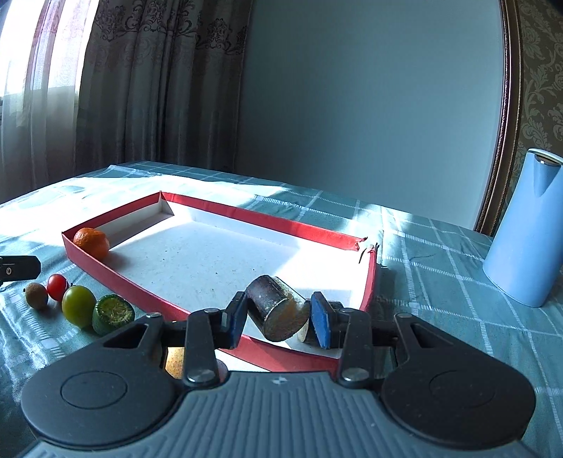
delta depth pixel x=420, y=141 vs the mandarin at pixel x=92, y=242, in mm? 649 mm
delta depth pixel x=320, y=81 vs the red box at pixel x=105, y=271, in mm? 831 mm
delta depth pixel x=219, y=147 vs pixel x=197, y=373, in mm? 1261 mm
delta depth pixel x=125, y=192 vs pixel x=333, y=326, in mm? 369 mm
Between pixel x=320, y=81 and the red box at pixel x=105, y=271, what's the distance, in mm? 1150 mm
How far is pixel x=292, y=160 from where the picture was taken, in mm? 1220 mm
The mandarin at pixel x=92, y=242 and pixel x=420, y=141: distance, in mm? 1062 mm
